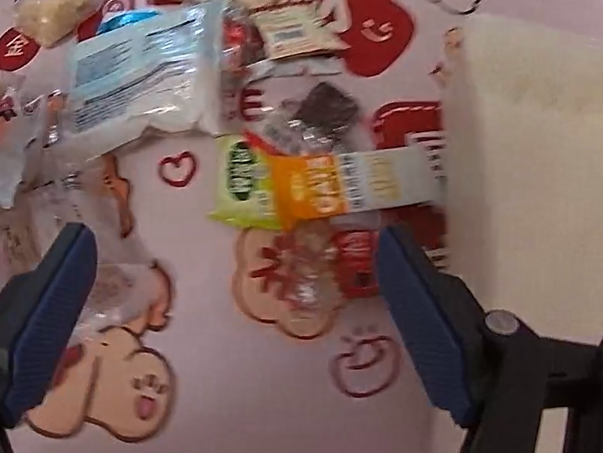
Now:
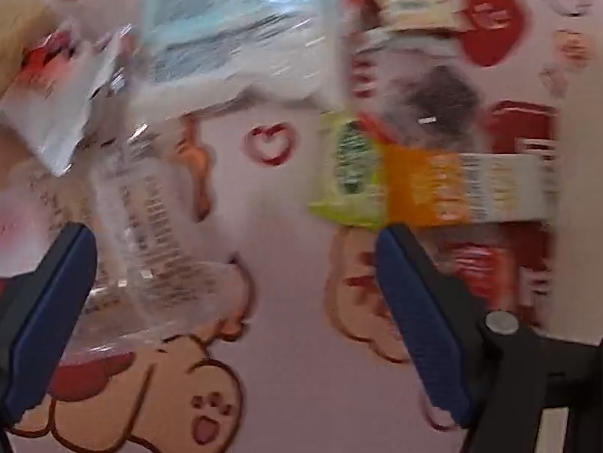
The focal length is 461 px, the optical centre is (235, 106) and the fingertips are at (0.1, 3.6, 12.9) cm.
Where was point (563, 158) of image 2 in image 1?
[449, 145]
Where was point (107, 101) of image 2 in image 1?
[44, 151]
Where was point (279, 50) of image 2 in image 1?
[165, 92]
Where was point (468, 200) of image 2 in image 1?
[345, 193]
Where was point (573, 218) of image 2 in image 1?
[462, 197]
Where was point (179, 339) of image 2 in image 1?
[113, 331]
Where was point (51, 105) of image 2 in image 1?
out of view
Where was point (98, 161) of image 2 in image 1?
[37, 199]
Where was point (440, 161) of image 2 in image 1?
[319, 163]
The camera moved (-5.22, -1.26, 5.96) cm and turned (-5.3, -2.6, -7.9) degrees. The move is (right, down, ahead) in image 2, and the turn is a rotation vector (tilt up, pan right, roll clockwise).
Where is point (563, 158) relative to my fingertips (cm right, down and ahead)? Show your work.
In image 1: (449, 145)
Lens distortion: too large to triangulate
Depth: about 25.0 cm
Right of the camera: about 21.9 cm
Down from the camera: about 3.5 cm
Offset = (right, down, depth) - fingertips = (21.9, 3.5, 25.0) - (0.1, 3.6, 12.9) = (21.8, -0.1, 12.1) cm
Would closing now pinch that exact spot? no
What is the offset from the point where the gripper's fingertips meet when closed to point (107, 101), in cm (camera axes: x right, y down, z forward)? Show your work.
In image 1: (44, 151)
Lens distortion: too large to triangulate
Depth: about 26.9 cm
Right of the camera = (x - centre x) * depth / focal length = (107 - 235) * 26.9 / 461 = -7.5 cm
Down from the camera = (y - centre y) * depth / focal length = (101 - 106) * 26.9 / 461 = -0.3 cm
Offset = (right, down, depth) - fingertips = (-7.5, -0.3, 26.9) - (0.1, 3.6, 12.9) = (-7.6, -3.9, 14.0) cm
Would closing now pinch that exact spot? no
